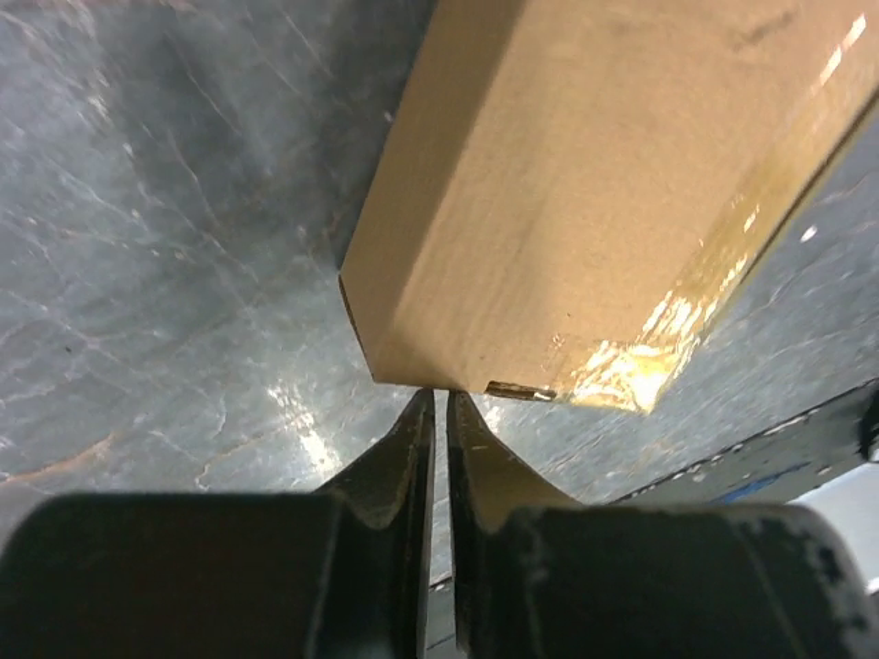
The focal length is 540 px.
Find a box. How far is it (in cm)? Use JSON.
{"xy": [596, 161], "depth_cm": 11.3}
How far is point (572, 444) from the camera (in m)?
0.266
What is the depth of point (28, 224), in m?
0.127
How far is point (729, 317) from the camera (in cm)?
25.1
